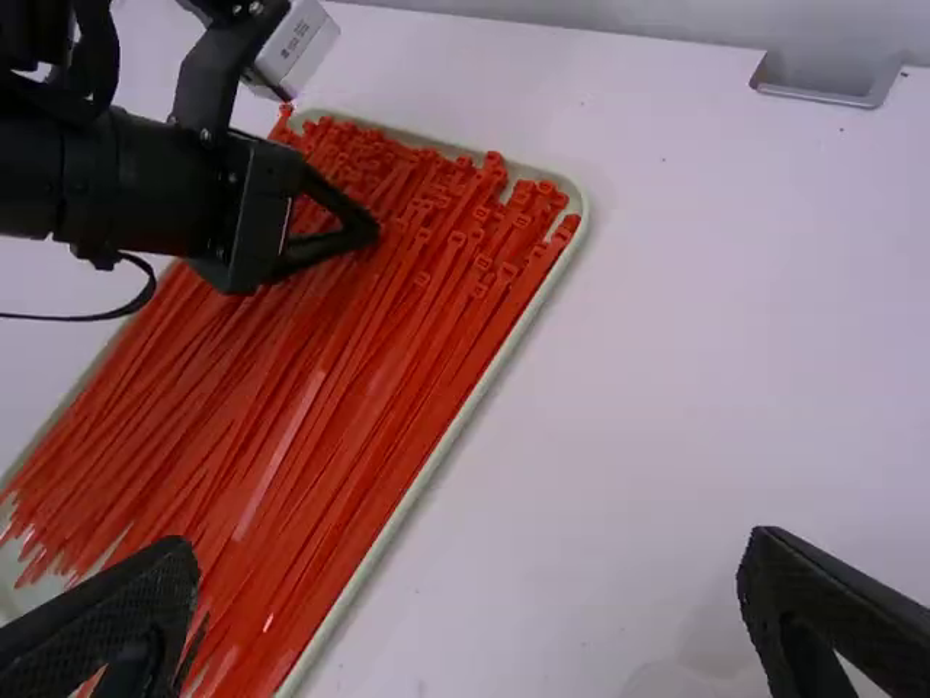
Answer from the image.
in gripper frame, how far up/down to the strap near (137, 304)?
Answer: The gripper should go 0.068m down.
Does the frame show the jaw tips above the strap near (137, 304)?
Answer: No.
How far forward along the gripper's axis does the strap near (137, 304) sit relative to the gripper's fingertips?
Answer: 0.302m or so.
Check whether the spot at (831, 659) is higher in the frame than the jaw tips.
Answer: No.
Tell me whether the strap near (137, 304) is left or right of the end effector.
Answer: Confirmed: left.
